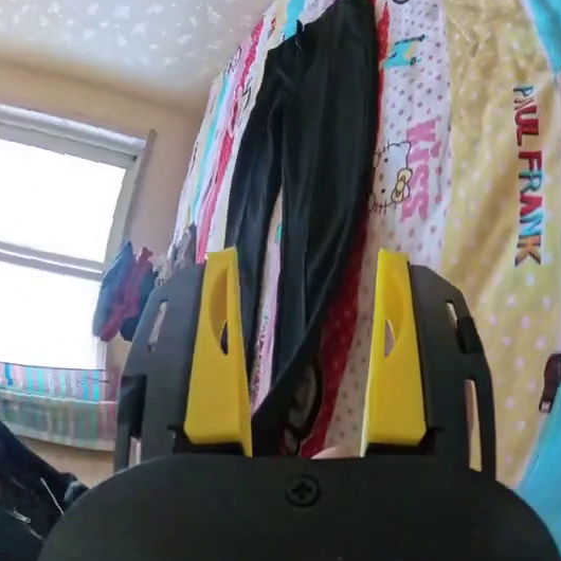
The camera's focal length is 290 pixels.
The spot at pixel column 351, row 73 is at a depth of 37 cm.
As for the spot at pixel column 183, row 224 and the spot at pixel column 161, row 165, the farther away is the spot at pixel column 161, row 165.
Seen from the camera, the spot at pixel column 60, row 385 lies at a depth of 136 cm.
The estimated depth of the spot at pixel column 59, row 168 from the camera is 153 cm.
